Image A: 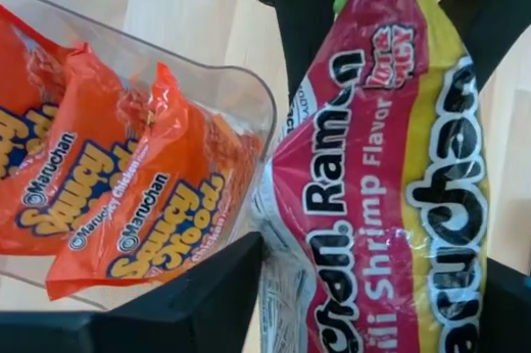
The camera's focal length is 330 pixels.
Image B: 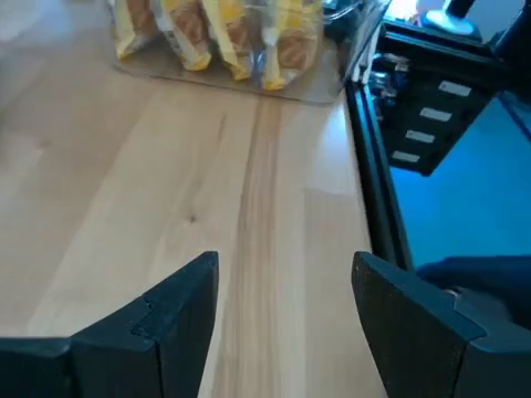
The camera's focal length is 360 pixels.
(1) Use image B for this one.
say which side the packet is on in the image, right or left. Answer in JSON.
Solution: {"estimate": "left"}
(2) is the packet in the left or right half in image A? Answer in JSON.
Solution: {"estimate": "right"}
